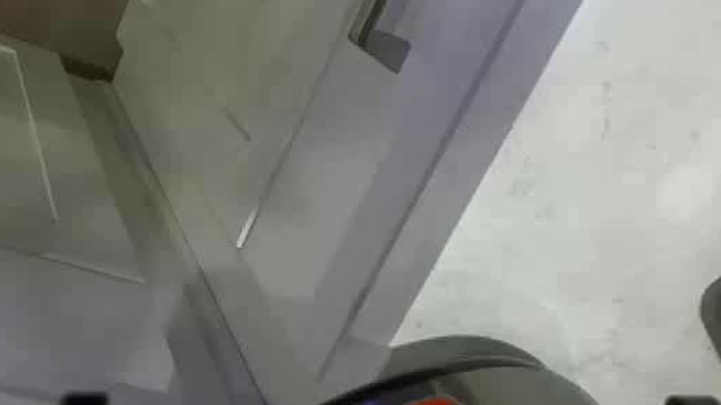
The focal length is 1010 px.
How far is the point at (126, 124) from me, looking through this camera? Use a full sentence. The estimated depth of the point at (126, 124) from the camera is 1.056 metres.
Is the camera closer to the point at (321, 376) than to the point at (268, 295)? Yep.
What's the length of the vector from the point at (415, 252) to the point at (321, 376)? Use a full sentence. The direct distance between the point at (415, 252) and the point at (321, 376) works out to 0.087 metres.
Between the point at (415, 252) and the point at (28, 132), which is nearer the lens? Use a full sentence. Of the point at (28, 132) and the point at (415, 252), the lower depth value goes to the point at (415, 252).
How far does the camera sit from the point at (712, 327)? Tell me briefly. The depth at the point at (712, 327) is 0.512 metres.
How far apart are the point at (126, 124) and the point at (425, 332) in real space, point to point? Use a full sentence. The point at (126, 124) and the point at (425, 332) sit about 0.676 metres from each other.
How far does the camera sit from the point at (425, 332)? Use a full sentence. Looking through the camera, the point at (425, 332) is about 0.454 metres away.
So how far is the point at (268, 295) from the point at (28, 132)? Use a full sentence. The distance from the point at (268, 295) to the point at (28, 132) is 0.363 metres.
